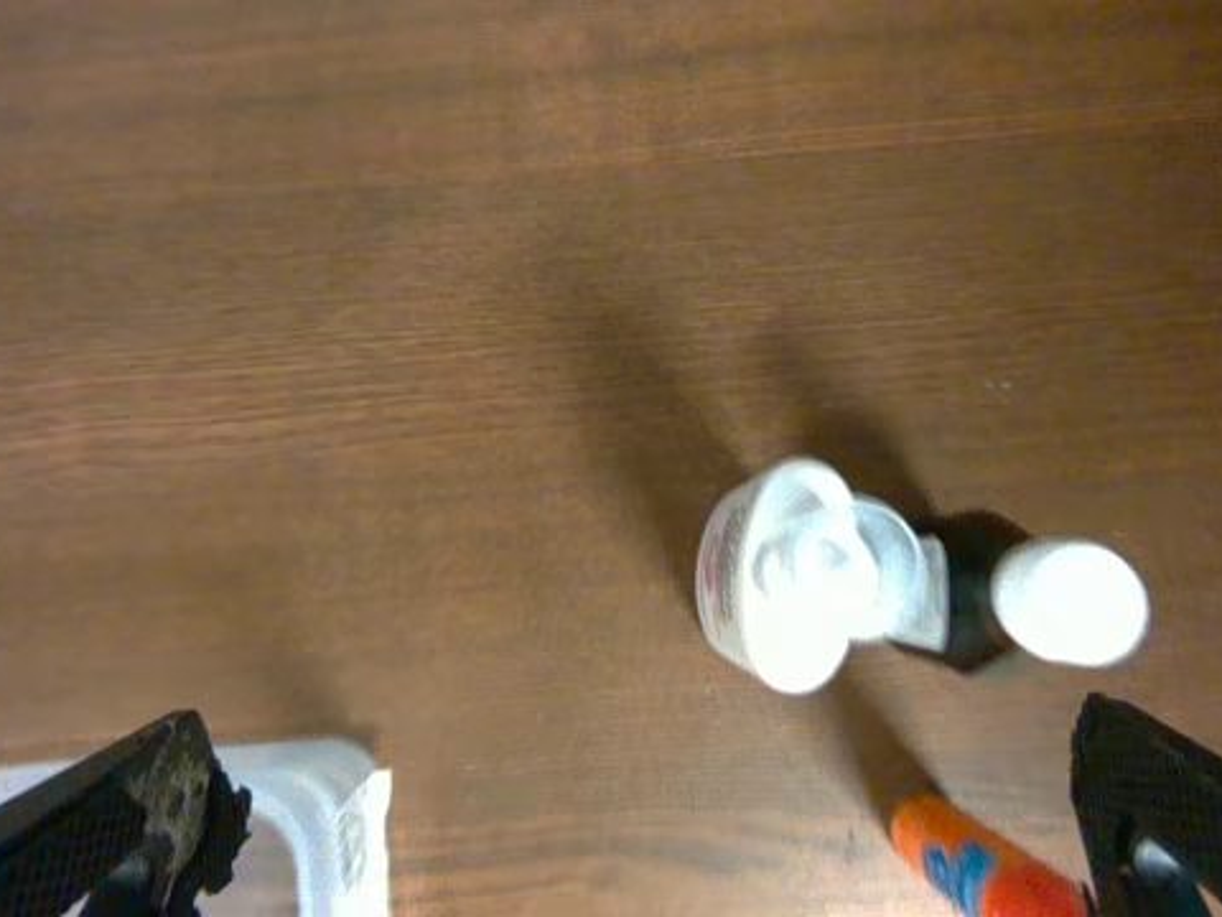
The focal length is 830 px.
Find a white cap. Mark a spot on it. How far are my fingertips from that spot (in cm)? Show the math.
Where the fingertips would meet: at (609, 759), depth: about 9.5 cm
White cap: at (1067, 589), depth: about 20.8 cm
Forward = object depth - fingertip depth = 20.8 - 9.5 = 11.3 cm
Right of the fingertips: about 11.6 cm
Down from the fingertips: about -0.1 cm
Distance = sqrt(forward^2 + right^2 + down^2) = sqrt(11.3^2 + 11.6^2 + (-0.1)^2) = 16.2 cm
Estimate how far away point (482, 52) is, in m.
0.341
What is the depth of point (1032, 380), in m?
0.330
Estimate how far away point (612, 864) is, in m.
0.300
